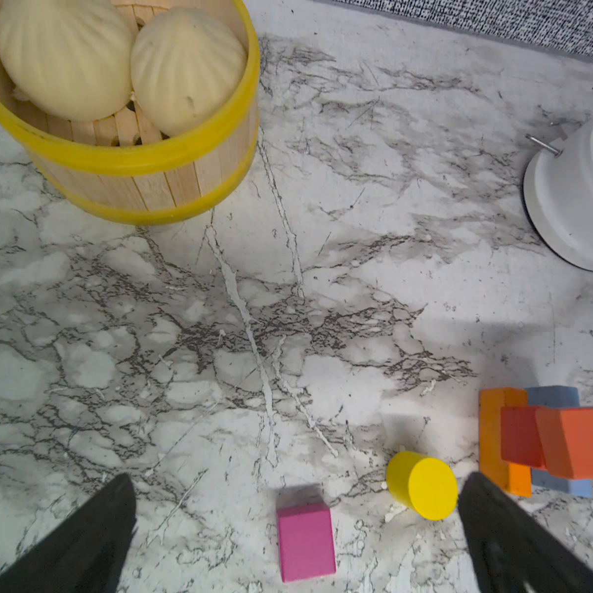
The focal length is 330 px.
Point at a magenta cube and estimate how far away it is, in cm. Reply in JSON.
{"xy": [306, 538], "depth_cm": 18.3}
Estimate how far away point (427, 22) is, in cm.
34.3
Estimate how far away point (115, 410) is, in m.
0.199
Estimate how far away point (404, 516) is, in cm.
20.7
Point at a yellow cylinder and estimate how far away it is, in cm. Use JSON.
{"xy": [421, 480], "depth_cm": 18.5}
